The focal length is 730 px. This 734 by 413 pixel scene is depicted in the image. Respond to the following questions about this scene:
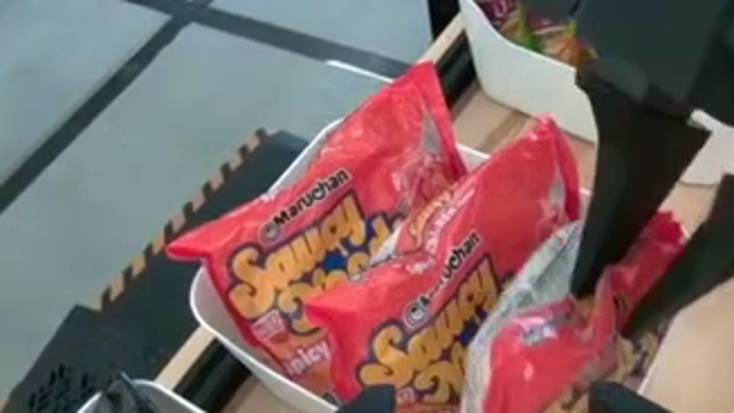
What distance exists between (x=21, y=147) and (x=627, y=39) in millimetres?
1952

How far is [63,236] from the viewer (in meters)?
1.669

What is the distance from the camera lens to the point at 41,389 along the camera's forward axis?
74.4 cm

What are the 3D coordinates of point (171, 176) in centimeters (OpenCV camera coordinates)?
(-44.3, -6.4, 172.3)

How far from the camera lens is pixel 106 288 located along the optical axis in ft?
5.074

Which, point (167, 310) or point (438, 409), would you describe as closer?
point (438, 409)

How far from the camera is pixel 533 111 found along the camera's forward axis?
1.525 ft

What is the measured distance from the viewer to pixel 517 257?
0.997ft

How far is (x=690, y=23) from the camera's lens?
16.8 centimetres

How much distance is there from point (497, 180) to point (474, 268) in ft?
0.122

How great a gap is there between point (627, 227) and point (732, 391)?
0.143 m

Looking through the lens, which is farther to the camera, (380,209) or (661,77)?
(380,209)

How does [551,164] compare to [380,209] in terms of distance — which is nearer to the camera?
[551,164]

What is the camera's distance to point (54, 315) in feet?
5.021

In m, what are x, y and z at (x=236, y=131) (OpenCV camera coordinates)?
(-0.302, -0.171, 1.775)

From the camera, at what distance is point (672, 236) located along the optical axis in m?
0.274

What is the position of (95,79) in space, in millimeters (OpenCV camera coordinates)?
(-710, -326, 2021)

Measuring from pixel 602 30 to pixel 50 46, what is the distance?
2.221 m

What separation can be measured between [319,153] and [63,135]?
1.720 metres

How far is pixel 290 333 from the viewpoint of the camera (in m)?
0.331

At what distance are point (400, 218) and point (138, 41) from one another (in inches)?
74.98

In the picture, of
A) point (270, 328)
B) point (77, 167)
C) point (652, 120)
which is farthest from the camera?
point (77, 167)

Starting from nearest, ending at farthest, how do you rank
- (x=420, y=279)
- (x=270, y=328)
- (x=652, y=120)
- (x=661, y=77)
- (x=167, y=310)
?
(x=661, y=77) → (x=652, y=120) → (x=420, y=279) → (x=270, y=328) → (x=167, y=310)
